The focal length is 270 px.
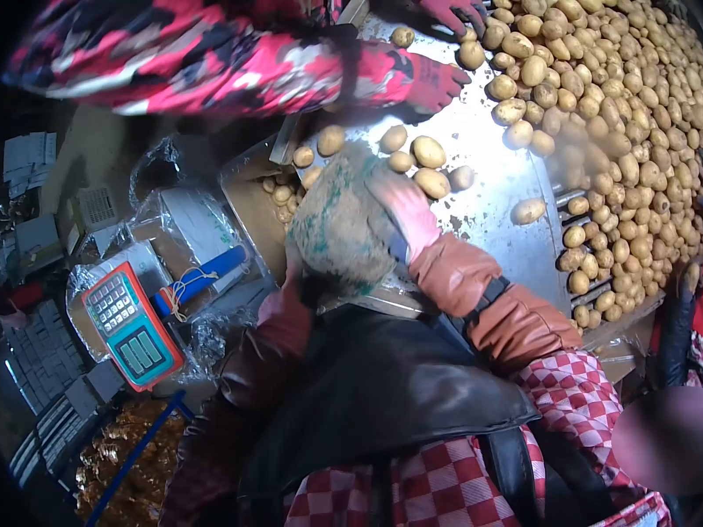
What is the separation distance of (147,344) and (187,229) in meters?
0.461

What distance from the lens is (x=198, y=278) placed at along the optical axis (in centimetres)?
64.3

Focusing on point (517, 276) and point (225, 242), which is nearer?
point (517, 276)

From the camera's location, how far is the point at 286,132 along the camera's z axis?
406 millimetres

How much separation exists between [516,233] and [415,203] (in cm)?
22.9

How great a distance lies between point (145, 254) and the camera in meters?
0.702

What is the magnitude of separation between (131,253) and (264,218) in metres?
0.489

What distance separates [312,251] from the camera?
0.373 metres

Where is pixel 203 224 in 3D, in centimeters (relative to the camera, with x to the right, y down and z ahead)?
(-53.0, -13.6, 85.4)

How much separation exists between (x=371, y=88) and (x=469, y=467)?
36.9 centimetres

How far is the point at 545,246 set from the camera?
43.9cm

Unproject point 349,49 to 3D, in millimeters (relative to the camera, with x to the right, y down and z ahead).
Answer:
(-9, -252, 245)

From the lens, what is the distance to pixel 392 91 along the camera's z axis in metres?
0.294

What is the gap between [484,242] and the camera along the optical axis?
46.5 cm

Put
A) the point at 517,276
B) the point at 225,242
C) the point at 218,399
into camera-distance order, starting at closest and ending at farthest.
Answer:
the point at 218,399 → the point at 517,276 → the point at 225,242

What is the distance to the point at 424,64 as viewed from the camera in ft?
0.957

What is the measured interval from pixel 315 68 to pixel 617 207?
603 mm

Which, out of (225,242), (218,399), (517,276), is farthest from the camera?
(225,242)

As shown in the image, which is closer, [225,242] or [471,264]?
[471,264]

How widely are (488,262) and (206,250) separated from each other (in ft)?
2.712

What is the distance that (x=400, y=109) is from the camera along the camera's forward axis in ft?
1.331

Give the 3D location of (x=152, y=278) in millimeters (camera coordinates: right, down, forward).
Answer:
(-684, 52, 737)
